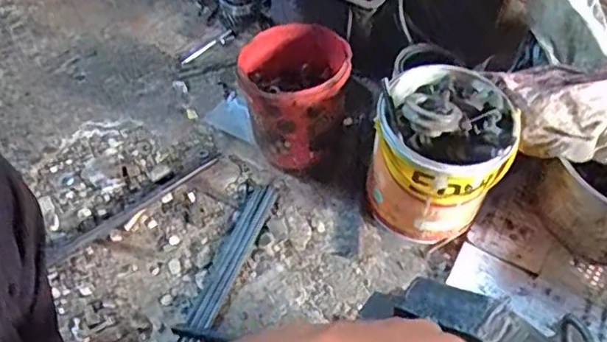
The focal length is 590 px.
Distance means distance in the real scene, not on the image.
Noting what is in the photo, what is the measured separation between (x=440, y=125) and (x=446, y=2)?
1.481ft

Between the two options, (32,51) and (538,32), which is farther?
(32,51)

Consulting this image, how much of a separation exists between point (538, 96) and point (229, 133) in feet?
1.525

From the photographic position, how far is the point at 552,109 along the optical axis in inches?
30.22

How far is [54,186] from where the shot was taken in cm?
88.9

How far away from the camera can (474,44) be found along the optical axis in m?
1.099

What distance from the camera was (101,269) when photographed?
2.674ft

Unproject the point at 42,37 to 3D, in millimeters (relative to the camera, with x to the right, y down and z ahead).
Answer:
(-473, -242, 1063)

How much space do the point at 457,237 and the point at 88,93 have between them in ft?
2.103

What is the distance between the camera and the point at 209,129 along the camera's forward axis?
37.70 inches

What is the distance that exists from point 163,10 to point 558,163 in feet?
2.430

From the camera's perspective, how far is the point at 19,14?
3.590 ft

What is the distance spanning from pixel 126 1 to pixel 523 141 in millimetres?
758

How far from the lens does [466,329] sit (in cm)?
42.7

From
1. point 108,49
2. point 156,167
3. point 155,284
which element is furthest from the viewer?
point 108,49

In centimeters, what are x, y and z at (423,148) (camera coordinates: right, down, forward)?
(15.6, -2.9, 75.8)

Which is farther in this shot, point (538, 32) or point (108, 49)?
point (108, 49)

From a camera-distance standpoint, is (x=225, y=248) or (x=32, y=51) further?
(x=32, y=51)

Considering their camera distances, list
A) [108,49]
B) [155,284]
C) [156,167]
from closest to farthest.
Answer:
[155,284], [156,167], [108,49]

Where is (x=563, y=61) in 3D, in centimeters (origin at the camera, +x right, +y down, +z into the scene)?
(36.9, -15.5, 83.2)

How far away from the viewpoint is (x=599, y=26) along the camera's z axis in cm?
81.6

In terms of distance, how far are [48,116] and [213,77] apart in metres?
0.277

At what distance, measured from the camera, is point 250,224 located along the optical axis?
85.6cm
